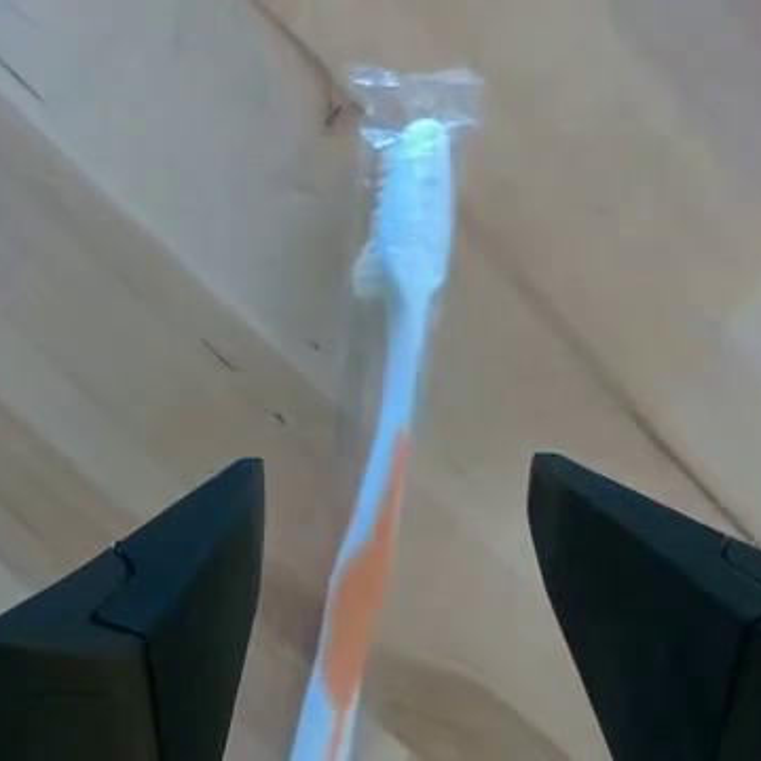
### the wrapped brush @ column 381, row 423 less than 2 cm from the end effector fingertips
no

